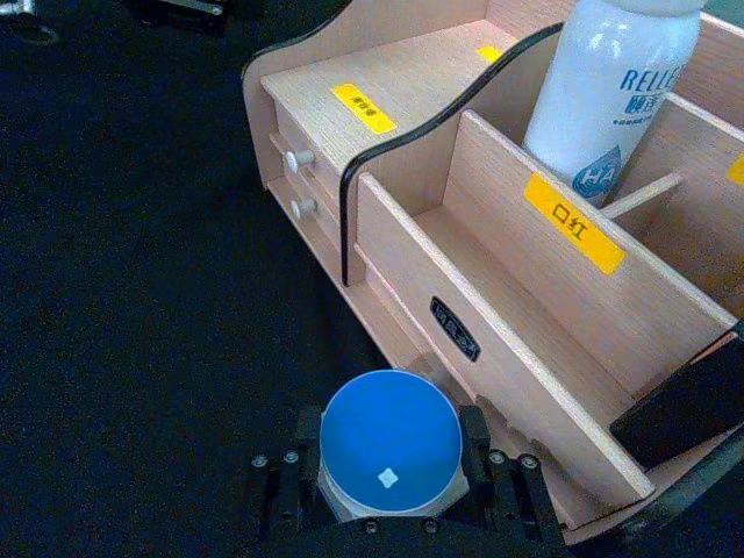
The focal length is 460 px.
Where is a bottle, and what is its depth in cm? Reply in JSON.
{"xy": [623, 52], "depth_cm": 14.9}
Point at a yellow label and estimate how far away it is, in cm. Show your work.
Position in the image: (574, 226)
Opposite edges: (529, 182), (618, 267)
Apparent span = √((618 - 529)² + (267 - 182)²) = 123 px
True span ≈ 5.0 cm
Depth = focal length × true span / apparent span = 460 × 5.0 / 123 = 18.7 cm
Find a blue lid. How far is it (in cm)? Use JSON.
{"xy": [391, 442], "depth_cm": 15.3}
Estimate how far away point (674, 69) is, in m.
0.153
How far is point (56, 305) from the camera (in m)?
0.259
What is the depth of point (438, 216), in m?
0.252
